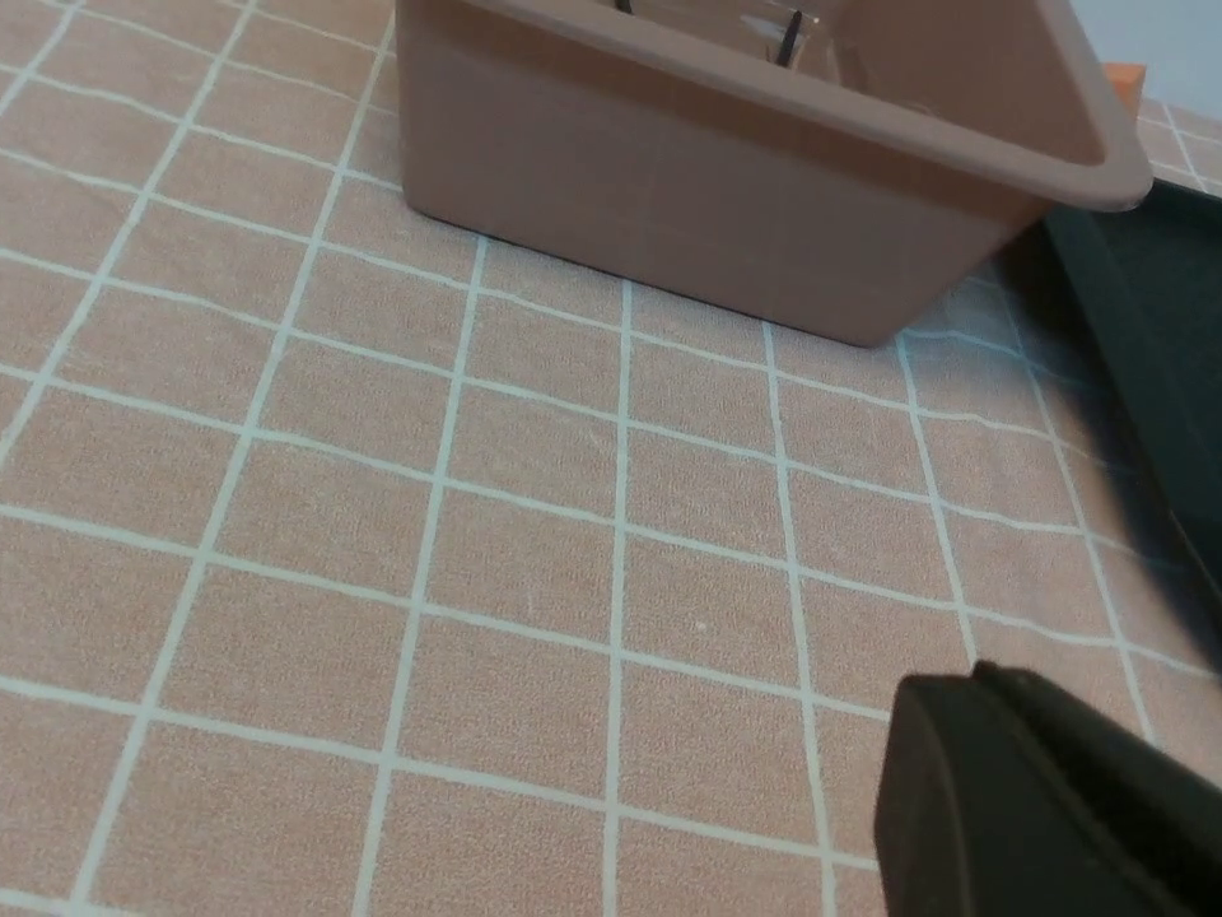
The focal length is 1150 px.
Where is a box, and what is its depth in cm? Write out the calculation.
Pixel: (693, 190)
Opposite edges: (402, 173), (1152, 173)
Apparent size = 1152 - 402 = 750 px
Actual size ≈ 20.8 cm
Distance from the camera = focal length × actual size / apparent size = 1150 × 20.8 / 750 = 31.9 cm
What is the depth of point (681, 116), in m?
0.303
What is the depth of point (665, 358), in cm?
34.5
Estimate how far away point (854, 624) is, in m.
0.294
